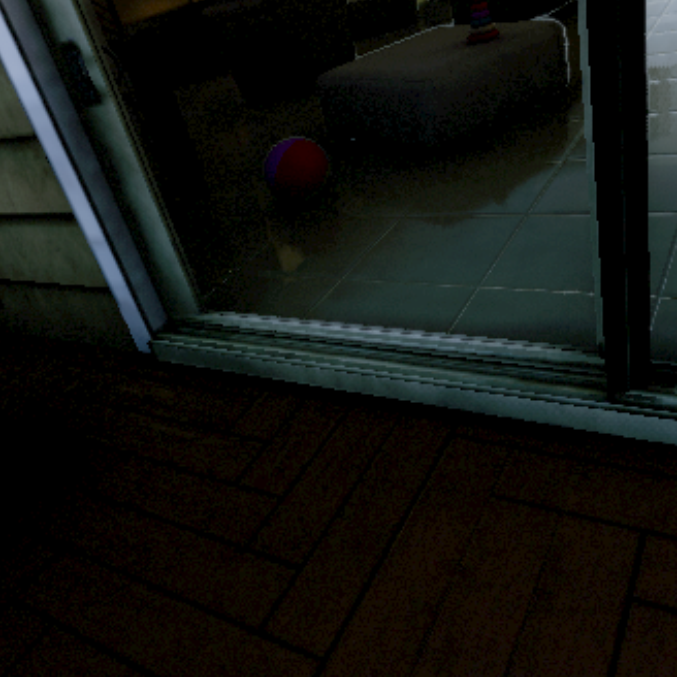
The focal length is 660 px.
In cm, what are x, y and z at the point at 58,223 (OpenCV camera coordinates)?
(-88, -36, 204)

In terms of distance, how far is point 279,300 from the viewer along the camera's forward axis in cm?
227

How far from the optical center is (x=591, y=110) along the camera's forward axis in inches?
45.7

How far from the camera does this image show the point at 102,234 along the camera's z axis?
193 centimetres

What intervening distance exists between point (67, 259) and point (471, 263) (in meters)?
1.31

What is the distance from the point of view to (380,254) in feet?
7.79

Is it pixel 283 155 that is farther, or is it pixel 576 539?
pixel 283 155

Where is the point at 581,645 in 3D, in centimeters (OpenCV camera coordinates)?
(38, 48, 105)

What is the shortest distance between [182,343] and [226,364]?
187mm

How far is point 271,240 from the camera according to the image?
2.74 meters

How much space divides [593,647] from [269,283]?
1.65 metres

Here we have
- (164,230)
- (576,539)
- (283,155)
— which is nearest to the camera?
(576,539)

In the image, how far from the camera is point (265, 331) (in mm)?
1956

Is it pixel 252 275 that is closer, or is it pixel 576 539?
pixel 576 539

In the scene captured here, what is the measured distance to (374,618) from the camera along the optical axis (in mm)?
1177

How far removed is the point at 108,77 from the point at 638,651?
1.75 meters

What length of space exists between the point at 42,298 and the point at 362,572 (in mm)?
1671

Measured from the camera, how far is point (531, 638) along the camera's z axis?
3.54 feet

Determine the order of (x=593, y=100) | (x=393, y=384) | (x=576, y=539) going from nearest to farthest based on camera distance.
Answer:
(x=593, y=100) < (x=576, y=539) < (x=393, y=384)

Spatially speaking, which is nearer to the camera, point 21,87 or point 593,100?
point 593,100

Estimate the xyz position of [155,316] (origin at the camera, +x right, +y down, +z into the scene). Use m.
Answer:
(-0.59, -0.07, 2.13)

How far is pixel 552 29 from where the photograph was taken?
3.18 meters

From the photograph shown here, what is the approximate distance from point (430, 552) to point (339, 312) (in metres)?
0.98
